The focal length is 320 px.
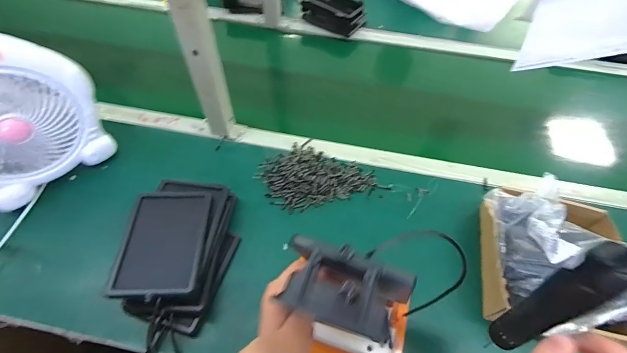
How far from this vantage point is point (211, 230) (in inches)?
19.51

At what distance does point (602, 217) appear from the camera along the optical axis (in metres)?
0.53

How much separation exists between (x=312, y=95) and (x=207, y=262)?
0.98 meters

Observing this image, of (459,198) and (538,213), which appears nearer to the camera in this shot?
(538,213)

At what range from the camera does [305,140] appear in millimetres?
696

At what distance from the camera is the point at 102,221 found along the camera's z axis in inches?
24.80

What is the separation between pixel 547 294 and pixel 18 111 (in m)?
0.78

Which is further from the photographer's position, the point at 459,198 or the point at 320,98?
the point at 320,98

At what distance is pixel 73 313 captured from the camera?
1.888ft

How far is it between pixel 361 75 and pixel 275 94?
1.363ft

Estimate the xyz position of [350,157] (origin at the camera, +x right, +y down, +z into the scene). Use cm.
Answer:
(7.7, -4.0, 66.9)

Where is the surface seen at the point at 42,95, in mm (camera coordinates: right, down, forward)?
(-447, -133, 526)

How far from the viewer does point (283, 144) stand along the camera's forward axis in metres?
0.72

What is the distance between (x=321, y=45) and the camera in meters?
1.20

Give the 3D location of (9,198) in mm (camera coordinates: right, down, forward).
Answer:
(-533, 38, 559)

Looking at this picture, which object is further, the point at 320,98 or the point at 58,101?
the point at 320,98

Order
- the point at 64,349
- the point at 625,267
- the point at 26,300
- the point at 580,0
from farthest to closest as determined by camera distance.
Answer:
the point at 64,349, the point at 26,300, the point at 580,0, the point at 625,267

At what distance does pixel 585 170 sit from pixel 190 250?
2154mm

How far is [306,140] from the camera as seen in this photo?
0.70 meters

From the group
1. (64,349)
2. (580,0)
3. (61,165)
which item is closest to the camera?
(580,0)

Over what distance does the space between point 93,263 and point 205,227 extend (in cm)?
30.3

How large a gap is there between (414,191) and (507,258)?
192 millimetres

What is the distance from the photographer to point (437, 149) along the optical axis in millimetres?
2051
